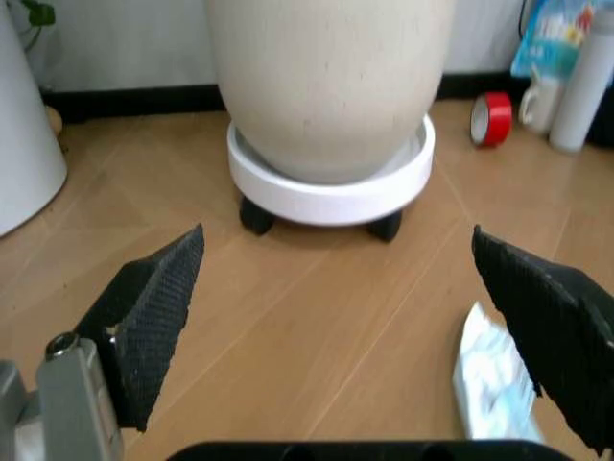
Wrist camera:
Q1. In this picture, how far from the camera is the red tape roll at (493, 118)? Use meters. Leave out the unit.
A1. 0.699

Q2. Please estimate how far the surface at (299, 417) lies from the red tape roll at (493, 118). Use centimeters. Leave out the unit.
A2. 65.4

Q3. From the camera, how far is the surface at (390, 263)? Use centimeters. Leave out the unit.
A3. 51.6

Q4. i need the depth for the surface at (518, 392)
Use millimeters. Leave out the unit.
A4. 361

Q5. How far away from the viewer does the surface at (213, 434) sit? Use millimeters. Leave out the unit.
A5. 354

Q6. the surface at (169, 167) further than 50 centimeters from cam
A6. yes

